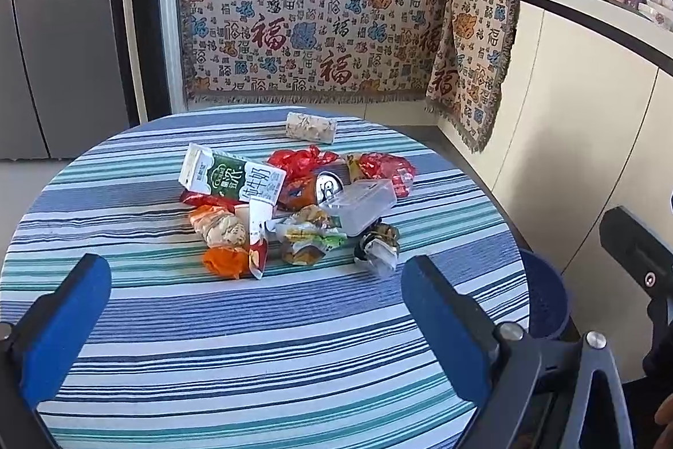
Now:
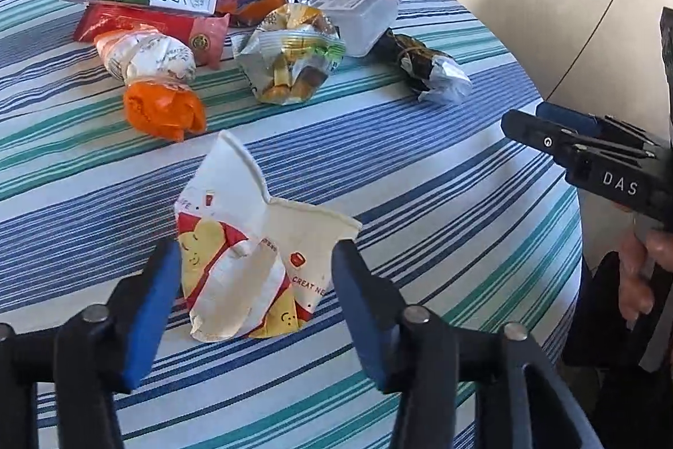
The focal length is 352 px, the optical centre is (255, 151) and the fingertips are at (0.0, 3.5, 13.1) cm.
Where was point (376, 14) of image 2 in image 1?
[367, 208]
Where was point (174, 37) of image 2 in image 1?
[237, 216]
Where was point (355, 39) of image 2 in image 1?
[350, 226]
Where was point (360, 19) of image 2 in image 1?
[354, 212]
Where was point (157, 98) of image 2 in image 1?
[223, 257]
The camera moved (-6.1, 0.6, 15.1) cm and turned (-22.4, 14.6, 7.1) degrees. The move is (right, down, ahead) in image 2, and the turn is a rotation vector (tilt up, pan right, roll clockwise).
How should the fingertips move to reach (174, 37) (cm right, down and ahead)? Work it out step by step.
In image 1: (237, 216)
Lens distortion: too large to triangulate
Depth by eye: about 22.9 cm
Right of the camera: about -5.5 cm
Down from the camera: about -7.8 cm
From the fingertips = (right, down, depth) - fingertips = (-5.5, -7.8, 22.9) - (0.0, 3.5, 13.1) = (-5.5, -11.3, 9.8) cm
Between the fingers? no
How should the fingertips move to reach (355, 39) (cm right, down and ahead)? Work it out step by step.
In image 1: (350, 226)
Lens distortion: small
Without the rotation = (350, 226) rotated by (22.4, -14.6, -7.1) degrees = (257, 80)
Shift in x = 257 - 355 = -98 px
Pixels from centre = 257 - 255 = 2 px
Depth = (focal length * move right - pixels from centre * move ahead) / shift = (352 * (-6.1) - 2 * 15.1) / (-98) = (-2147.2 - 30.2) / (-98) = -2177.4 / (-98) = 22.2 cm
Right of the camera: about 6.8 cm
Down from the camera: about -7.5 cm
From the fingertips = (right, down, depth) - fingertips = (6.8, -7.5, 22.2) - (0.0, 3.5, 13.1) = (6.8, -11.0, 9.1) cm
Between the fingers? no
